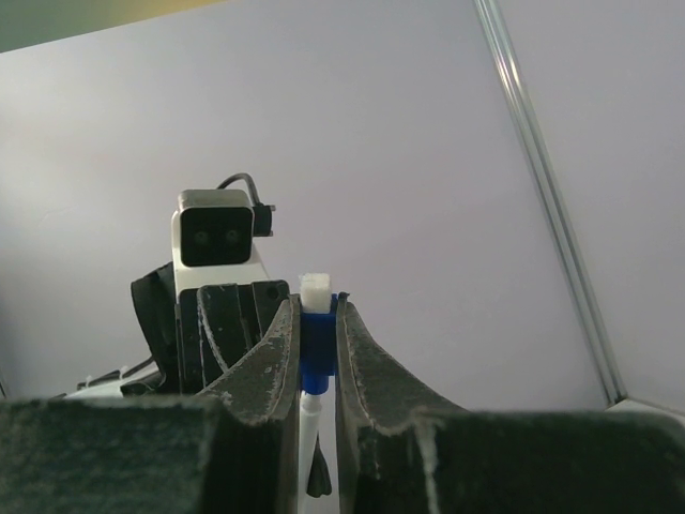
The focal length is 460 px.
nearer to lens (the point at [470, 252] / the point at [237, 281]): the point at [237, 281]
distance between the point at [404, 141] and the point at [471, 314]: 0.349 metres
point-to-point distance the point at [470, 252]–the point at [334, 86]: 0.398 metres
range to the point at [404, 141]: 0.860 metres
deeper of the point at [471, 314] and the point at [45, 135]: the point at [471, 314]
sensor-to-point at [334, 86] distance: 0.829 metres
depth of the point at [467, 273]: 0.886 metres
